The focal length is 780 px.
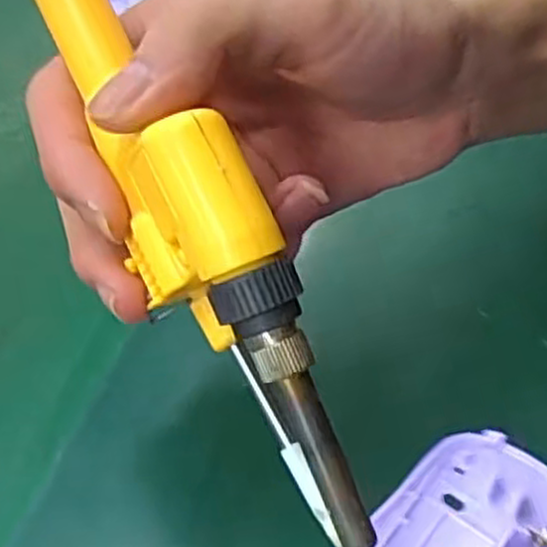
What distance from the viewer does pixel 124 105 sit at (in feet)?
0.560

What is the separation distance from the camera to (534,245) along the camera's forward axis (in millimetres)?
330

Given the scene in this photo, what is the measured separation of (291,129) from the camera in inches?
9.22

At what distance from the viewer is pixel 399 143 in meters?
0.235

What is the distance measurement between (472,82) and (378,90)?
0.134 feet

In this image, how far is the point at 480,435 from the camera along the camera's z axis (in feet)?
0.850

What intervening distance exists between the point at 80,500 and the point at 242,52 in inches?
6.11

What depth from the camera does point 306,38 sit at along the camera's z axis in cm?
18.1

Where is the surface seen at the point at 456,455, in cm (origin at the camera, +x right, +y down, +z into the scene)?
(6.1, 6.0, 25.5)

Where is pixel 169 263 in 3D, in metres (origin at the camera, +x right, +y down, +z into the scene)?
(-0.023, -0.002, 0.181)

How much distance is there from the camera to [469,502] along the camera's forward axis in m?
0.246

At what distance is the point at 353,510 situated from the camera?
0.570 ft

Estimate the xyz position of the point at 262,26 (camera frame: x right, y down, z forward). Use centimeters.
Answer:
(-0.2, -5.6, 17.6)

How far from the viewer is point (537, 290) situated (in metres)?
0.323
